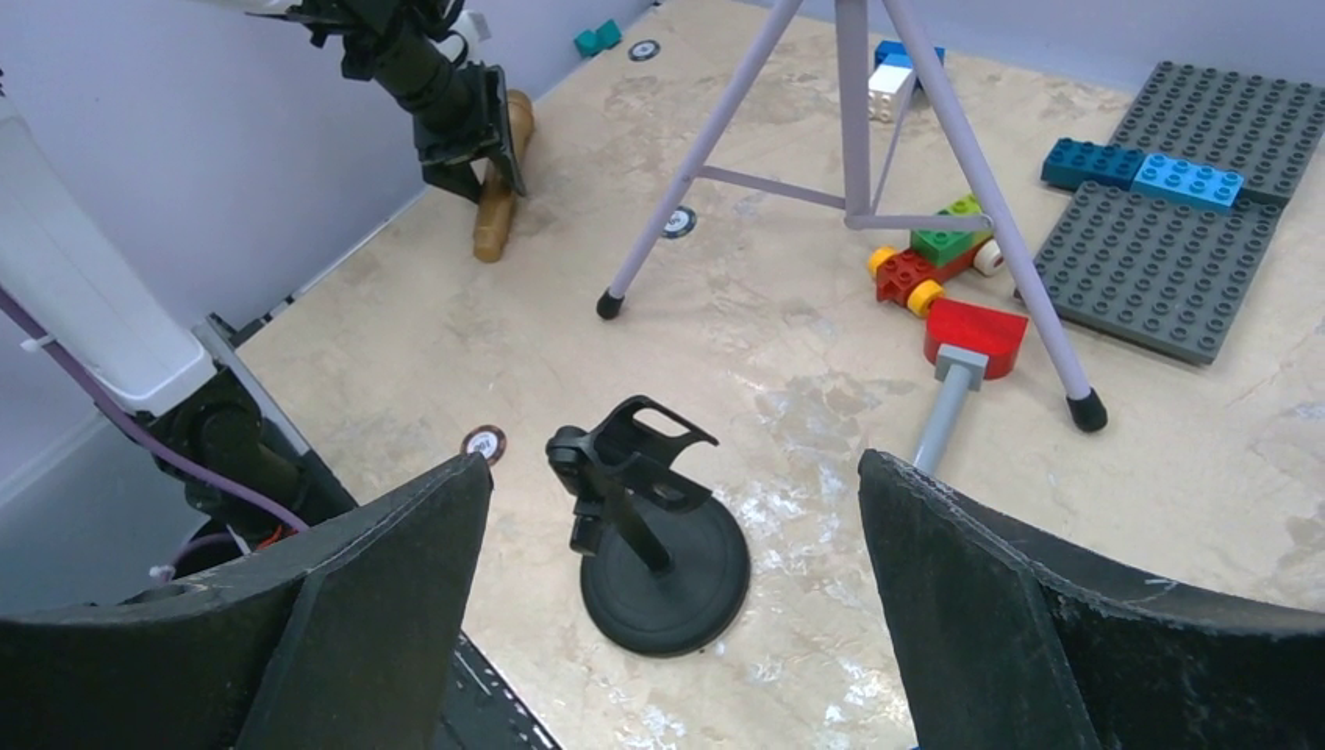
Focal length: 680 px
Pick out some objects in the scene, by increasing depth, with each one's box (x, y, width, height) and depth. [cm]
black round-base stand: [580, 495, 172, 161], 42.7 cm
red and gray toy hammer: [912, 298, 116, 177], 46.1 cm
gray building block baseplate: [1036, 181, 245, 183], 46.6 cm
teal toy brick: [1131, 153, 113, 61], 49.2 cm
green toy brick: [911, 194, 81, 73], 49.3 cm
red toy car: [867, 239, 136, 80], 50.7 cm
gray building block baseplate: [1111, 61, 214, 145], 51.6 cm
gray metal tripod: [597, 0, 511, 433], 51.8 cm
blue toy brick: [1041, 138, 103, 53], 53.1 cm
white toy brick: [869, 64, 47, 58], 63.3 cm
small round marker disc: [662, 206, 35, 33], 63.5 cm

